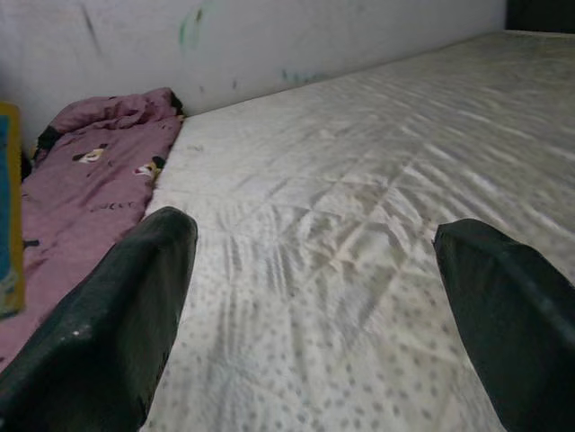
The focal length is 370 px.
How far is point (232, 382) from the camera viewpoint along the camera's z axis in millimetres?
354

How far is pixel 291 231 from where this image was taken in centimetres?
54.7

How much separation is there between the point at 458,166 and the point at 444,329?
1.103ft

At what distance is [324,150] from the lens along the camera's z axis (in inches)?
30.43

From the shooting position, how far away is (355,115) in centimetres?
91.6

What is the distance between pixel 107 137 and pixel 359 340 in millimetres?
1062

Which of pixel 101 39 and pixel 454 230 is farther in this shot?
pixel 101 39

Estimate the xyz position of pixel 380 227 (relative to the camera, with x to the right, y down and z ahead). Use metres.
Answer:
(0.128, 0.020, 0.508)

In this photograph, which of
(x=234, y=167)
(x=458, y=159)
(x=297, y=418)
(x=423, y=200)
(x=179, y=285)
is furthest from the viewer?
(x=234, y=167)

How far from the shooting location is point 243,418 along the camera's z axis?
32.0 cm

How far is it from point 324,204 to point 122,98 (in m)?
0.920

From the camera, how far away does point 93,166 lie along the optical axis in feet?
3.115

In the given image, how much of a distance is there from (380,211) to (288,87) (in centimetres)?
91.3

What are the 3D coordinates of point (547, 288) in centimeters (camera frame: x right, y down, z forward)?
(4.6, 1.3, 6.5)

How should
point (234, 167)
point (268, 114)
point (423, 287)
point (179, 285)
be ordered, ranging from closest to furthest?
1. point (179, 285)
2. point (423, 287)
3. point (234, 167)
4. point (268, 114)

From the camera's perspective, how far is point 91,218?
2.306 feet

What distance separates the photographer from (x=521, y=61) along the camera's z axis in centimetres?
99.9

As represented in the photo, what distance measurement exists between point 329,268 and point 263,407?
0.604ft

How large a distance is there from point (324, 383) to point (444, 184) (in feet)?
1.209

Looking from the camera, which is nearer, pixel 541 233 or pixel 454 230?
pixel 454 230

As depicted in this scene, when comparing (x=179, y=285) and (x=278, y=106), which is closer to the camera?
(x=179, y=285)

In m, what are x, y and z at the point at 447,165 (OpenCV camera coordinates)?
(0.267, -0.080, 0.609)

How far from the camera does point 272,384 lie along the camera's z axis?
0.342m
